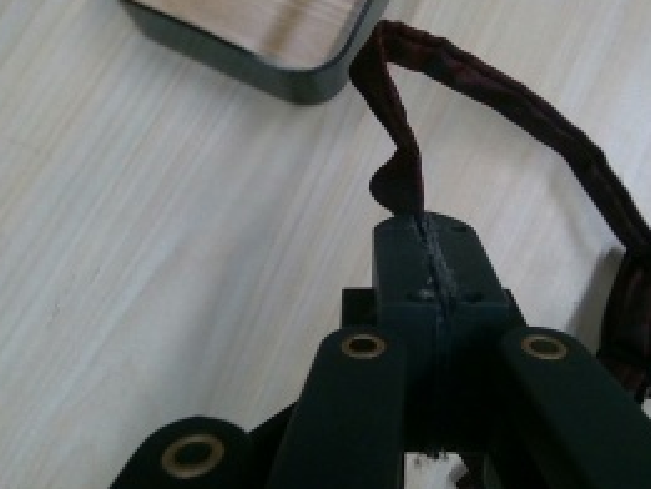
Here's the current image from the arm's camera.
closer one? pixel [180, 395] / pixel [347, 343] pixel [347, 343]
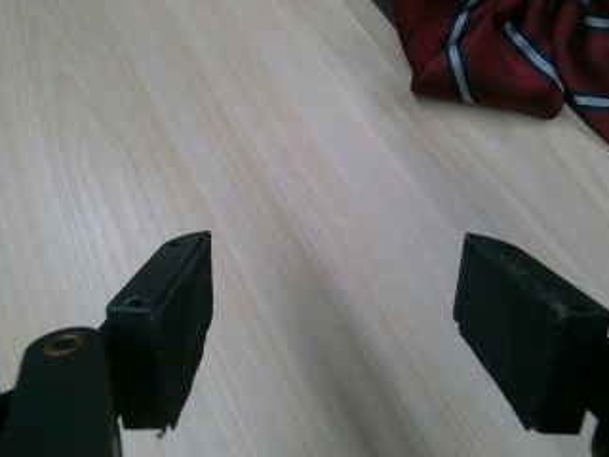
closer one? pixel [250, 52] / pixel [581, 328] pixel [581, 328]
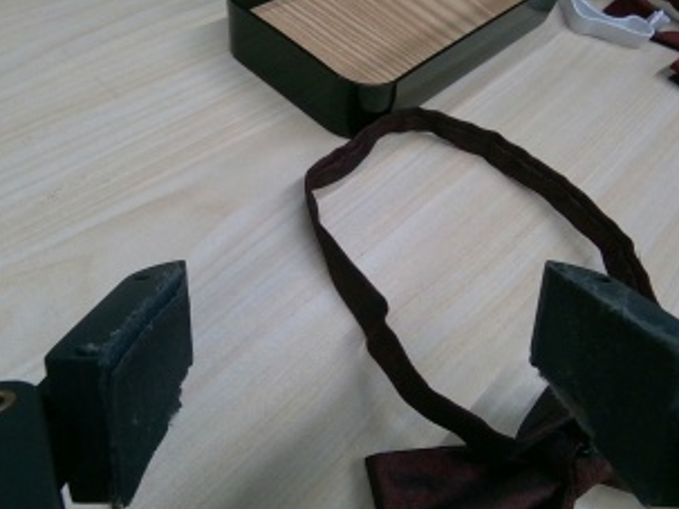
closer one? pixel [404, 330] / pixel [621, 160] pixel [404, 330]
